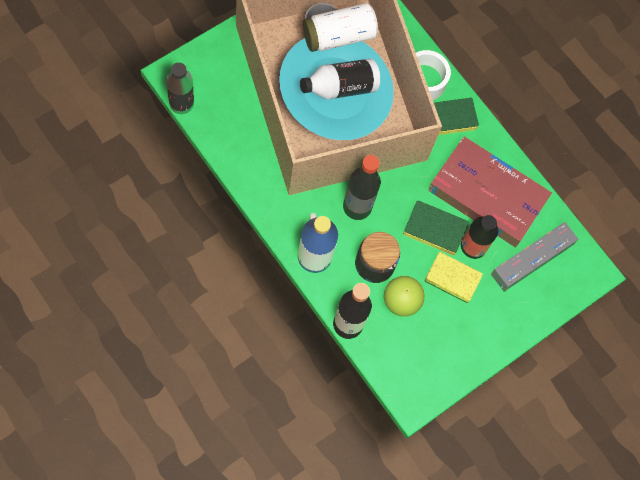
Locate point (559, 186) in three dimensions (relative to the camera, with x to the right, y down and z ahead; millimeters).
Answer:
(666, -149, 3215)

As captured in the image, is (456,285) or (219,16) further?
(219,16)

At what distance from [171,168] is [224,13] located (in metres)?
0.500

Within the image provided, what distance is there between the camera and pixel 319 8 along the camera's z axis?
2411 mm

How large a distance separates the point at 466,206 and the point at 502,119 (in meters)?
1.010

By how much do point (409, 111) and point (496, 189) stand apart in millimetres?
247

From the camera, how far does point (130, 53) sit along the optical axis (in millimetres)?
3244

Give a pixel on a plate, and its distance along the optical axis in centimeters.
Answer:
(335,111), 234.0 centimeters

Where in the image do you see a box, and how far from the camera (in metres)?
[489,190], 2.336 metres

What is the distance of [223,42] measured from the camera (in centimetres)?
244.4

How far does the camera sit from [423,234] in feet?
7.590

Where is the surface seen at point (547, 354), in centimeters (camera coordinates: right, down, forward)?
(60.2, 30.3, 305.6)

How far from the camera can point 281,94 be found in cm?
241.2

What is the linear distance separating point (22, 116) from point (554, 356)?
1.575 meters

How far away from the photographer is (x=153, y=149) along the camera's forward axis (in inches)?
124.27

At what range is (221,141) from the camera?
2370mm

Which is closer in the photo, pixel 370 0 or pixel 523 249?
pixel 523 249

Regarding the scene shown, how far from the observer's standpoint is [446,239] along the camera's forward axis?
91.09 inches

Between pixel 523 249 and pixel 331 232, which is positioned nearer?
pixel 331 232
